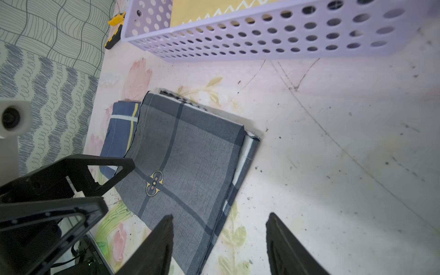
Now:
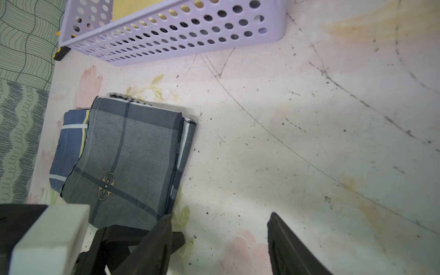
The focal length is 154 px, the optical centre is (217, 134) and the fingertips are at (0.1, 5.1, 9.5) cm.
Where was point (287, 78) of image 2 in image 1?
[400, 106]
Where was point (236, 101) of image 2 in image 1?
[318, 123]
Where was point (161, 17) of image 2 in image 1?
[234, 24]
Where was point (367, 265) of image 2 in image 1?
out of view
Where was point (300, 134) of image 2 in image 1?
[414, 181]
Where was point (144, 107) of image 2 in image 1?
[199, 112]
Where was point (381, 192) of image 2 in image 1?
out of view
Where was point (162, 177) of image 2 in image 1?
[216, 190]
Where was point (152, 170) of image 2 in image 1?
[203, 179]
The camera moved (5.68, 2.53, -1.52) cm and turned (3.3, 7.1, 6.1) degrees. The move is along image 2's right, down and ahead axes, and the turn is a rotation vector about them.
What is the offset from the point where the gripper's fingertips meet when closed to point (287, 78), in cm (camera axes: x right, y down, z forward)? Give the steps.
Same point in image 1: (400, 106)
Lens distortion: small
With the camera's turn undone = (400, 106) rotated by (-3.3, -7.1, -6.1) degrees = (355, 102)
Disparity in x = 355 − 287 = 68 px
Pixels from centre = 355 − 217 = 138 px
Depth = (focal length × move right − pixels from centre × move ahead) ÷ disparity = (154 × 5.68 − 138 × (-1.52)) ÷ 68 = (874.72 − (-209.76)) ÷ 68 = 1084.48 ÷ 68 = 15.9 cm
Right of the camera ≈ 7.2 cm
Down from the camera ≈ -5.4 cm
From the fingertips = (right, down, depth) − fingertips = (7.2, -5.4, 15.9) − (0.1, 5.1, 9.5) = (7.1, -10.5, 6.4) cm
Between the fingers? no
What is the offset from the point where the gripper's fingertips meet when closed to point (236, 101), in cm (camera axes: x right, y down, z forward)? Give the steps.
Same point in image 1: (318, 123)
Lens distortion: small
With the camera's turn undone = (318, 123) rotated by (-3.3, -7.1, -6.1) degrees = (291, 123)
Disparity in x = 291 − 236 = 55 px
Pixels from centre = 291 − 217 = 74 px
Depth = (focal length × move right − pixels from centre × move ahead) ÷ disparity = (154 × 5.68 − 74 × (-1.52)) ÷ 55 = (874.72 − (-112.48)) ÷ 55 = 987.2 ÷ 55 = 17.9 cm
Right of the camera ≈ 2.2 cm
Down from the camera ≈ -3.6 cm
From the fingertips = (right, down, depth) − fingertips = (2.2, -3.6, 17.9) − (0.1, 5.1, 9.5) = (2.1, -8.7, 8.4) cm
Between the fingers? no
